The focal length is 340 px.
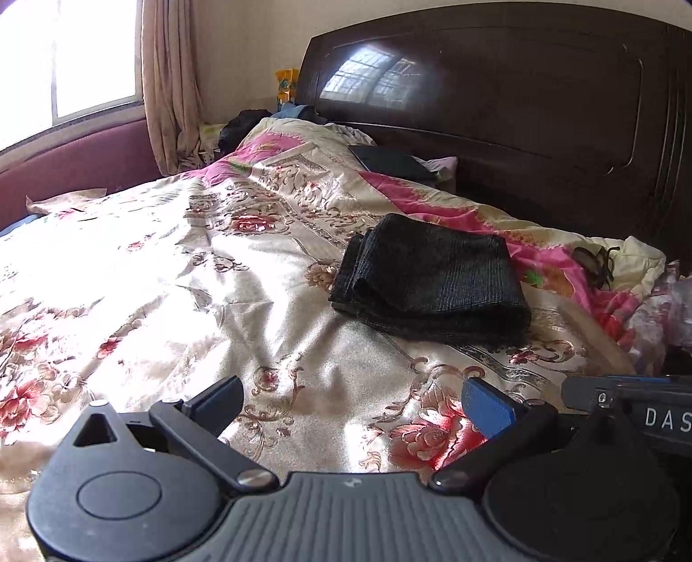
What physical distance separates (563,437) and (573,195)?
2.176 feet

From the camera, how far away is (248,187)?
822 mm

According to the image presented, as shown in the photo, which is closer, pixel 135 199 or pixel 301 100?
pixel 135 199

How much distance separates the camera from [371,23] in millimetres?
912

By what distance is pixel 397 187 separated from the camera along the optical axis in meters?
0.67

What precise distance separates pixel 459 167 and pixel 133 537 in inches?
34.55

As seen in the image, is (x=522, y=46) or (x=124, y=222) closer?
(x=522, y=46)

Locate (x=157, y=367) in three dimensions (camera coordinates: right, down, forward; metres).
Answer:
(-0.190, 0.084, 0.290)

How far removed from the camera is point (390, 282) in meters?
0.32

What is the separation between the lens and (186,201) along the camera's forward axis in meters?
0.79

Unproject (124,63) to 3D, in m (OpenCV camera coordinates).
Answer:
(-1.550, -1.558, 1.579)

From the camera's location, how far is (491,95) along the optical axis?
0.65 m

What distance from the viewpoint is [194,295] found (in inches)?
17.40

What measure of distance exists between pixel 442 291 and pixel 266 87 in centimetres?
209.9

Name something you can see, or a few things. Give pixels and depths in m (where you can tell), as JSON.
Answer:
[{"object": "bright window", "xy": [63, 57]}, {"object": "glossy cream quilt", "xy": [179, 268], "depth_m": 0.523}]

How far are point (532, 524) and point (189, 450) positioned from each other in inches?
2.99

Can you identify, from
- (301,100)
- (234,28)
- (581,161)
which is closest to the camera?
(581,161)

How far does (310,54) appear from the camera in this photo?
1.24m
